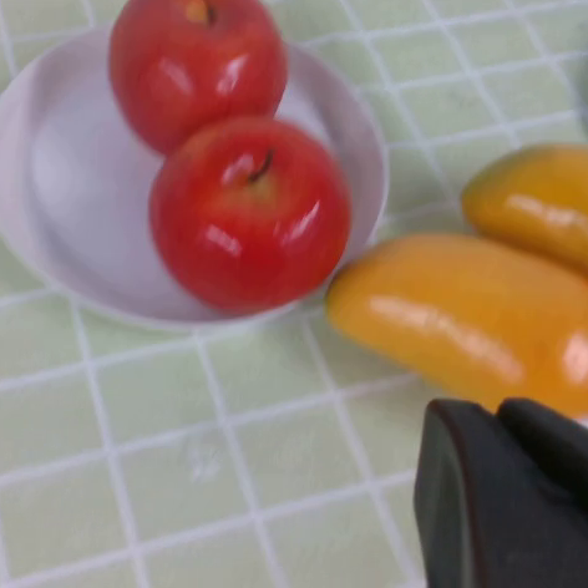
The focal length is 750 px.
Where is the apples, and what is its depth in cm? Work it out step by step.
Position in the image: (251, 212)
Endpoints: (156, 244), (344, 182)
Size in the image = sqrt((344 - 156)**2 + (244 - 182)**2) = 198 px
Real size ~ 7.6 cm
Distance from the camera = focal length * real size / size in the image = 750 * 7.6 / 198 = 28.8 cm
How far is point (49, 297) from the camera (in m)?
0.33
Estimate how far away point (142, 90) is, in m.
0.32
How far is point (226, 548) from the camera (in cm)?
28.3
